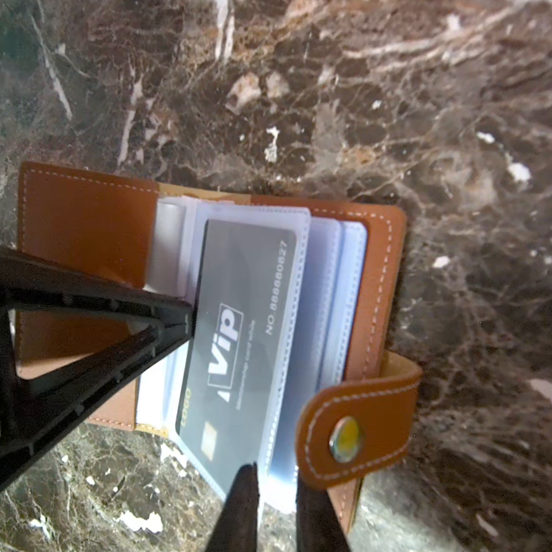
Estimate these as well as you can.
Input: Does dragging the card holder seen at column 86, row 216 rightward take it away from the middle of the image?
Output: no
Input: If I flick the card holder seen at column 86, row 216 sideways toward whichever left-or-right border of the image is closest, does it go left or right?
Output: left
